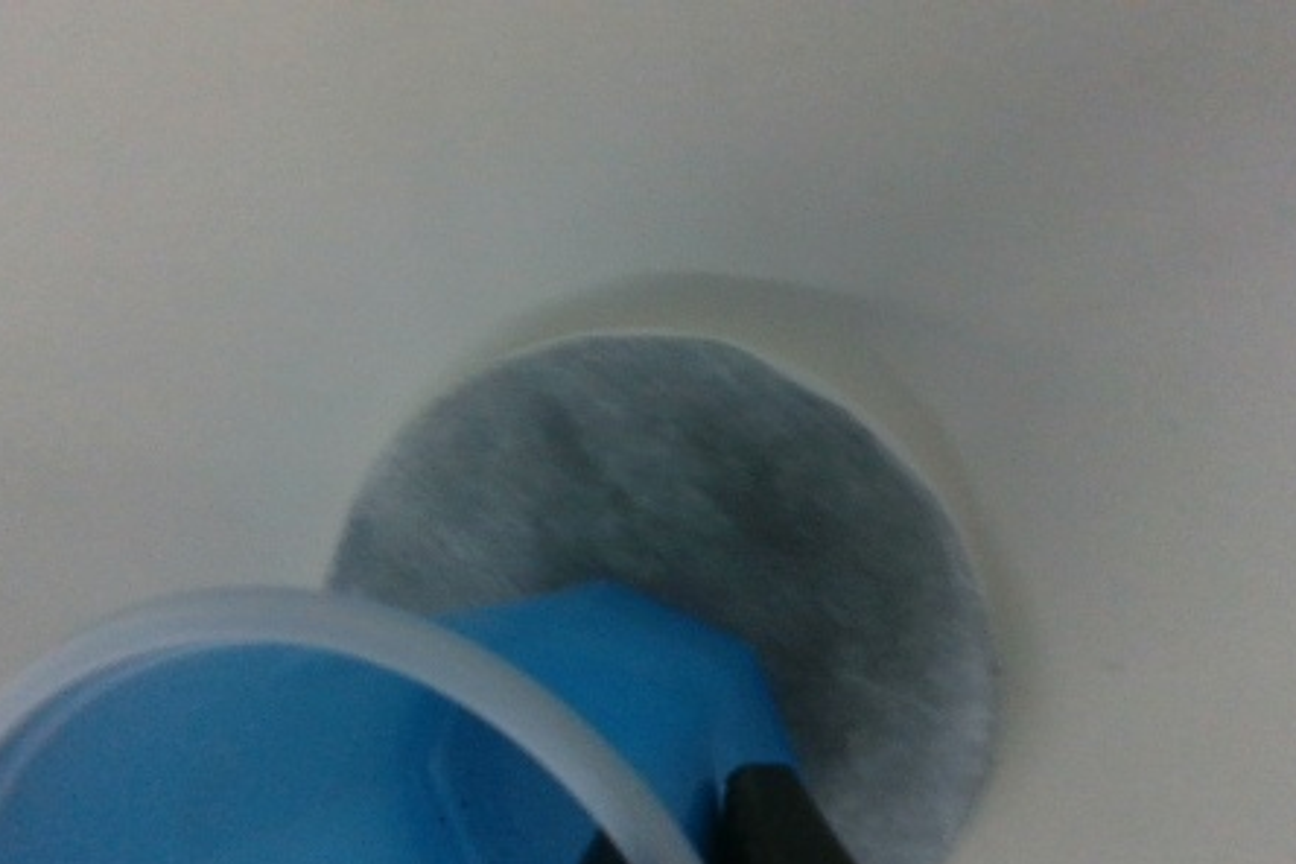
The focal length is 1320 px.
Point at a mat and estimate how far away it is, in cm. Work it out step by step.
Position in the image: (780, 556)
Opposite edges: (430, 407), (997, 727)
Size in pixels = sqrt((997 - 430)^2 + (727 - 407)^2) = 651 px
Real size ≈ 8.0 cm
Distance = focal length * real size / size in pixels = 1320 * 8.0 / 651 = 16.2 cm
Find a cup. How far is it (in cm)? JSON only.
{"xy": [229, 850], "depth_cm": 16.3}
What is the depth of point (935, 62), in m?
0.155
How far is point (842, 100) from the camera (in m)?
0.158
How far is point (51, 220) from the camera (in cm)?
18.1
